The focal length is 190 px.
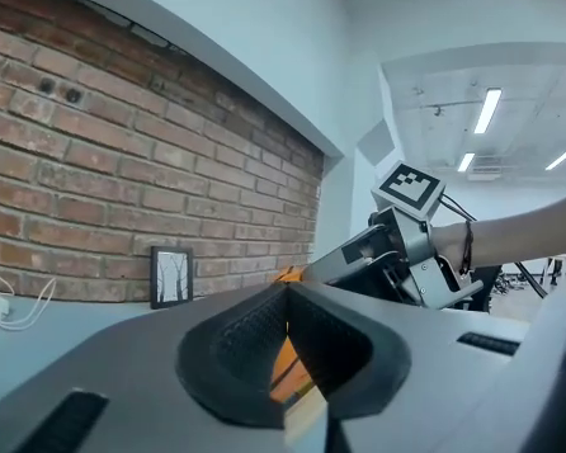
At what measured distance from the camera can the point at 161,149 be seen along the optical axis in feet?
1.363

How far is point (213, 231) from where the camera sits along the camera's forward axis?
57.4cm

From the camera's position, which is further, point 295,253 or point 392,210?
point 295,253

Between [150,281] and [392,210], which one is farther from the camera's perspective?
[150,281]

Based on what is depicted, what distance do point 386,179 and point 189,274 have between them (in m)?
0.514

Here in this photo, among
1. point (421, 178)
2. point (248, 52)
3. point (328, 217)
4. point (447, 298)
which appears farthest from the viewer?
point (328, 217)

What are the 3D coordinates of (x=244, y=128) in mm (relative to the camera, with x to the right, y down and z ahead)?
(-139, -338, 604)

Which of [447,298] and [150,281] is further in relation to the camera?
[150,281]

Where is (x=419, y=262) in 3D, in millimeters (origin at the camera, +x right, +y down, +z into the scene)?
(127, 38, 159)

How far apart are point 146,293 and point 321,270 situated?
47.0cm

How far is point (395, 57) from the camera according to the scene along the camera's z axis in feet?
2.774

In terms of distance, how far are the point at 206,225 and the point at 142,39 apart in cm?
55.6

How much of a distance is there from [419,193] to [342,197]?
83.6 centimetres

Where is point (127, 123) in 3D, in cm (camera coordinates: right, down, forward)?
(-37.2, -22.4, 33.7)

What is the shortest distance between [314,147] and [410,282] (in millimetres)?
932

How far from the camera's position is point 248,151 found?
63.4 cm

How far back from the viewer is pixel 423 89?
1.962 m

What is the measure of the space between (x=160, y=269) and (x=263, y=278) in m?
0.411

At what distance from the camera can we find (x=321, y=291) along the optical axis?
10.4 cm

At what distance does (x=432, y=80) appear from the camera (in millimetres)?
1761

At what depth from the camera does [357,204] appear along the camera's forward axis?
99.0 centimetres

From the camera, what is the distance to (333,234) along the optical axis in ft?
3.272

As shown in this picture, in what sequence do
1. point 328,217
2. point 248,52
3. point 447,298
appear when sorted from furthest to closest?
1. point 328,217
2. point 248,52
3. point 447,298
